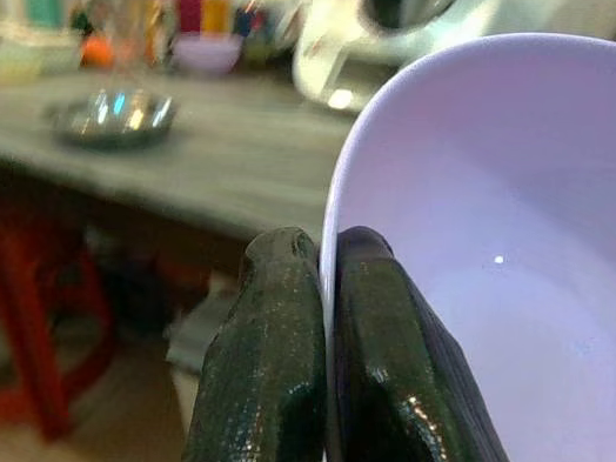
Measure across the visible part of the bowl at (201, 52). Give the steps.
Actual size ≈ 12.9 cm
Opposite edges: (173, 51), (238, 55)
Apparent size = sqrt((238 - 173)^2 + (55 - 51)^2) = 65 px
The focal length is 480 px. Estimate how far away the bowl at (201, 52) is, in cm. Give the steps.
Depth = focal length * actual size / apparent size = 480 * 12.9 / 65 = 95.3 cm
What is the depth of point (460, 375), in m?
0.062
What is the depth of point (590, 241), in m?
0.139
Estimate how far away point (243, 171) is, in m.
0.492
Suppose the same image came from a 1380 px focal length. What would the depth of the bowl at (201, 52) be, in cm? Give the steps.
Depth = focal length * actual size / apparent size = 1380 * 12.9 / 65 = 273.9 cm
